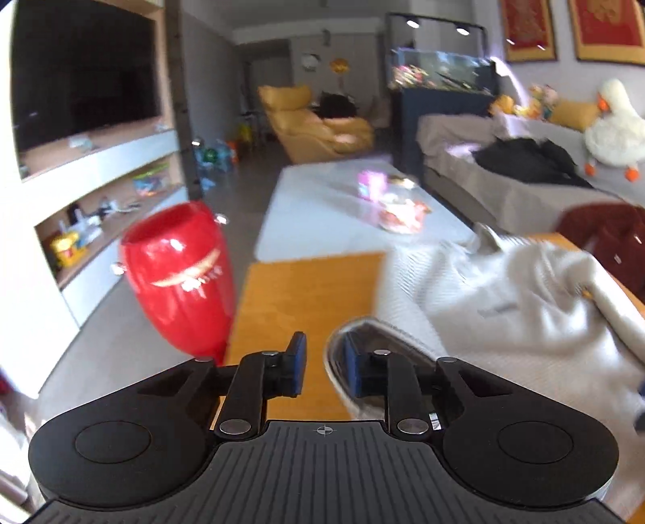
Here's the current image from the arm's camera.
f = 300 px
(1) Which is closest to the camera between the spot at (573, 373) and the spot at (117, 356)?
Solution: the spot at (573, 373)
(2) Which is the more distant of the spot at (426, 69) and the spot at (337, 87)?
Solution: the spot at (337, 87)
(3) Depth check: is the spot at (448, 40) in front of the spot at (215, 275) from the camera's point of view?
Solution: nope
(4) Depth to the spot at (372, 432), please. A rough figure will do.
Solution: 60 millimetres
(5) How far is it from the spot at (372, 432) over to the spot at (337, 87)? A rough figure will do.
Solution: 5365 millimetres
